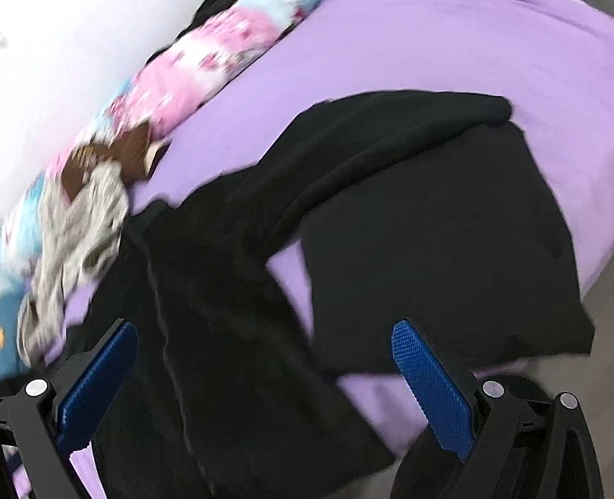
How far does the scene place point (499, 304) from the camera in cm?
26.4

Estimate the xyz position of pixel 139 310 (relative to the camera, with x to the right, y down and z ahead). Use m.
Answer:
(-0.332, 0.127, 0.563)

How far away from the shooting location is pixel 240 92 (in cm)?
83.2

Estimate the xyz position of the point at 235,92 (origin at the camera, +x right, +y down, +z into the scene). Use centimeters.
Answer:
(-20.5, -47.1, 84.9)

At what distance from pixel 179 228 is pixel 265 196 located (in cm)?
22.2

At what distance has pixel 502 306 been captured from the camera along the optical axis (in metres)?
0.261

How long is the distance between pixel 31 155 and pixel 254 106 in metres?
1.210

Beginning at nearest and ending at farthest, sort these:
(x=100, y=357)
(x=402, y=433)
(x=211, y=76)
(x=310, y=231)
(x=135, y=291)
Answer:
(x=100, y=357) → (x=402, y=433) → (x=310, y=231) → (x=135, y=291) → (x=211, y=76)

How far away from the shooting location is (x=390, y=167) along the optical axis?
37.6 cm

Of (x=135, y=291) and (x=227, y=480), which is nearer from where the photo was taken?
(x=227, y=480)

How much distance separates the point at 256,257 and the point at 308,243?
4.22 inches

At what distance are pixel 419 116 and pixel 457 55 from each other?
0.849ft

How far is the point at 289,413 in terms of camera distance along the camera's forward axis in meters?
0.360

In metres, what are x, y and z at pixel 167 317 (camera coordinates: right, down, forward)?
(-0.245, 0.125, 0.520)

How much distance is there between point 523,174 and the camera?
1.004ft

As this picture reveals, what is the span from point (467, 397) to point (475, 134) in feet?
1.209

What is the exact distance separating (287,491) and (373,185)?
0.403 metres

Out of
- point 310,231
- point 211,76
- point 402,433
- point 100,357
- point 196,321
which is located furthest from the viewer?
point 211,76

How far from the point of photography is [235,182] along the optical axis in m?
0.587

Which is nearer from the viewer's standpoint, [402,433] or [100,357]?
[100,357]

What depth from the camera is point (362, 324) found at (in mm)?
328

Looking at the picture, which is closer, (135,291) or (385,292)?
(385,292)

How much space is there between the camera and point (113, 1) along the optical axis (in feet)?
2.646
